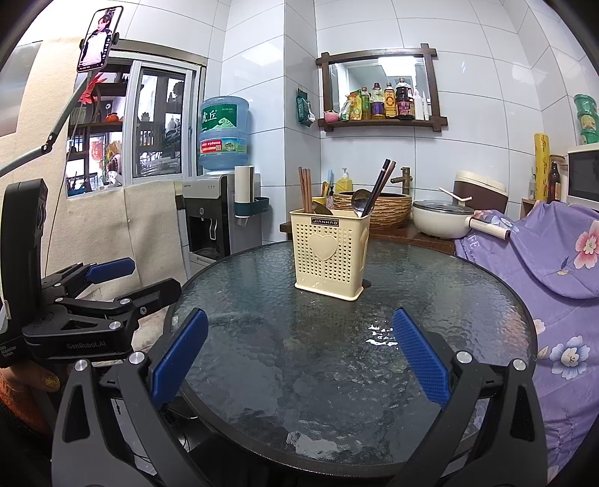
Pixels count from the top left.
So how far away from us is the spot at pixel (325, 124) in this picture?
About 1284 mm

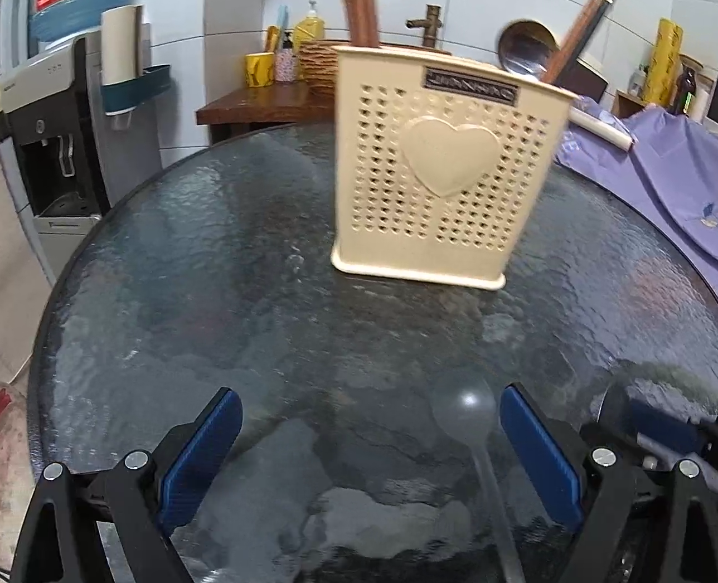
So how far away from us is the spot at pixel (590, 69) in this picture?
About 651 mm

